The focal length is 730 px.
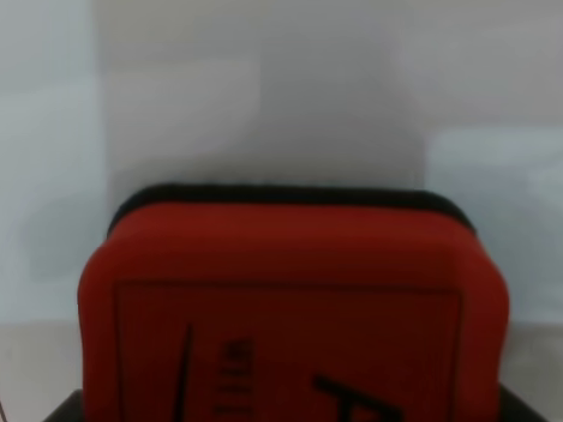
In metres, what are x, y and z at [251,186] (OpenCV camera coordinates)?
(-0.004, -0.003, 0.102)

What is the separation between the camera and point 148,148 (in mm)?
101

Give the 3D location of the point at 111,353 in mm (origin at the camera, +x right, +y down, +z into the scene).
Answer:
(-22, 18, 93)

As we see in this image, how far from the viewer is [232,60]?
0.10 meters

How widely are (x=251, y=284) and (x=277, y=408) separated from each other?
0.02 m

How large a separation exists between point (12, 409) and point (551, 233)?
0.09 meters

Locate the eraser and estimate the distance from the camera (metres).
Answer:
(291, 349), 0.092 metres

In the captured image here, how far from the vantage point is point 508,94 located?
0.10 meters

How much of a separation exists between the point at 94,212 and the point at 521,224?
6.0 cm

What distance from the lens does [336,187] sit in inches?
4.00

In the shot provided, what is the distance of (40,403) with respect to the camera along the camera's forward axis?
0.12 meters

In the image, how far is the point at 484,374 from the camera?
0.09 m

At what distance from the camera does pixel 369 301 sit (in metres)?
0.09

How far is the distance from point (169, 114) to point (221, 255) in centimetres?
2.2

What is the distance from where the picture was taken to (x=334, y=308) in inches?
3.57
